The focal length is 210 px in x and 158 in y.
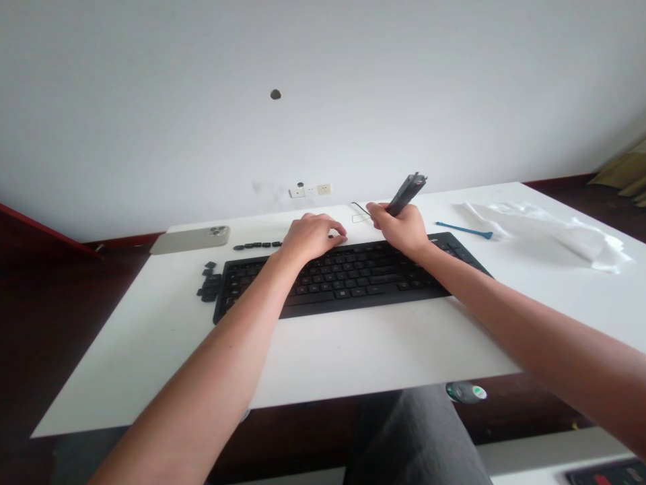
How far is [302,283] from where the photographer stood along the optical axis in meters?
0.334

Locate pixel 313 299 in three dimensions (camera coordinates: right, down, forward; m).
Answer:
(-0.014, 0.113, 0.316)

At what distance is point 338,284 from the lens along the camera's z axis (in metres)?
0.324

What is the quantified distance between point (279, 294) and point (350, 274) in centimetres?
12.1

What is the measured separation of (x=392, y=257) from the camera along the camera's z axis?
1.166 feet

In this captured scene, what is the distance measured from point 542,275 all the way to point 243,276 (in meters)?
0.488

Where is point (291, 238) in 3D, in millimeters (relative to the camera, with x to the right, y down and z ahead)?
(-51, -8, 341)

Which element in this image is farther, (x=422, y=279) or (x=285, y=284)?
(x=422, y=279)

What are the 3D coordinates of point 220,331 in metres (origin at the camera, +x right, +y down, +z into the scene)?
(-0.119, 0.135, 0.240)

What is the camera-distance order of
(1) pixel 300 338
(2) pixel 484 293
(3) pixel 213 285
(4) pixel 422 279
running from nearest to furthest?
(2) pixel 484 293, (1) pixel 300 338, (4) pixel 422 279, (3) pixel 213 285

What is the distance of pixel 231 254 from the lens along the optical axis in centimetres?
42.7

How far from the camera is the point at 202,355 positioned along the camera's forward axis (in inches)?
8.66

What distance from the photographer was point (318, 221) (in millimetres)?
357

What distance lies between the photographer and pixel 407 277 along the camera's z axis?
32.6 cm

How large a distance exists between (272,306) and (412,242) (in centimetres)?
22.2

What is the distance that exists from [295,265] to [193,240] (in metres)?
0.300

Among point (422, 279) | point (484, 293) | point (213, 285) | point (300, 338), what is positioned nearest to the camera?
point (484, 293)

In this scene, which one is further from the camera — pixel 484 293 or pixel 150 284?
pixel 150 284

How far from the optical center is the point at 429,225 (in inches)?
17.28

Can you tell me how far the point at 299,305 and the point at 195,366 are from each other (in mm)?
146

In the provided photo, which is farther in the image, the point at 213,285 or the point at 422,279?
the point at 213,285

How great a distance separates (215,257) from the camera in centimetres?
42.1

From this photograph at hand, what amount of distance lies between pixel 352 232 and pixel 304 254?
6.68 inches
